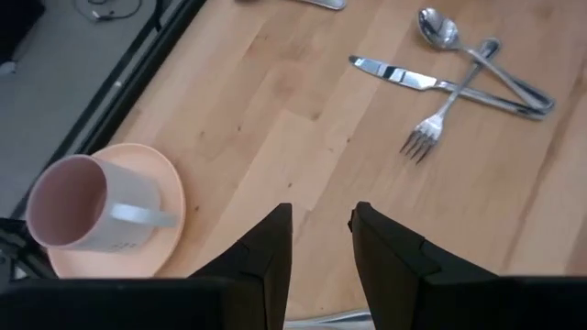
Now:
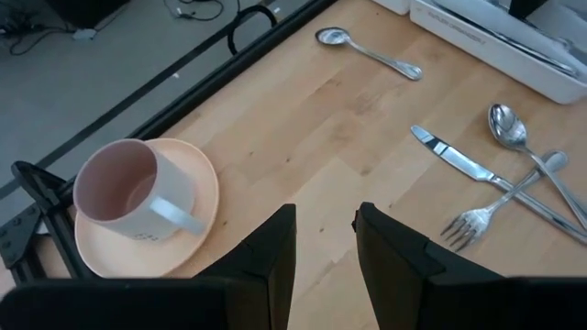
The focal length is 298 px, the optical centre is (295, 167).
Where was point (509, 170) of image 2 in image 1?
[450, 70]
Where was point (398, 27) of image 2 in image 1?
out of view
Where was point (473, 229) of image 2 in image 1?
[430, 137]
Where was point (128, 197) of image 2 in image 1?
[95, 214]
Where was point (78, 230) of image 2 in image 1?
[54, 261]
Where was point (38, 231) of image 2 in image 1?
[16, 277]
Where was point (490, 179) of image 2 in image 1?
[434, 85]
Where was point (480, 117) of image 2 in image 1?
[411, 28]
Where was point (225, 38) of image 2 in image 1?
[153, 29]
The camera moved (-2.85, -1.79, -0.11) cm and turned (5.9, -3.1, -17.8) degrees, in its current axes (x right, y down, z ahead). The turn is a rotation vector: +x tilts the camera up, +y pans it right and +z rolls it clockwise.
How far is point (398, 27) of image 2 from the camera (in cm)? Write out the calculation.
Same point in image 1: out of view, so can't triangulate
Depth by eye ≈ 46.0 cm
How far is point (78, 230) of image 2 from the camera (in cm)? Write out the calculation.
Same point in image 1: (54, 261)
Lens distortion: small
With the camera's turn undone = (54, 261) rotated by (-5.9, 3.1, 17.8) degrees = (53, 215)
Parallax in x = 53 - 78 = -25 px
Pixels from centre = 53 - 295 = -242 px
Depth = (focal length * move right - pixels from centre * move ahead) / parallax = (298 * (-2.85) - (-242) * (-0.11)) / (-25) = (-849.3 - 26.62) / (-25) = -875.92 / (-25) = 35.0 cm
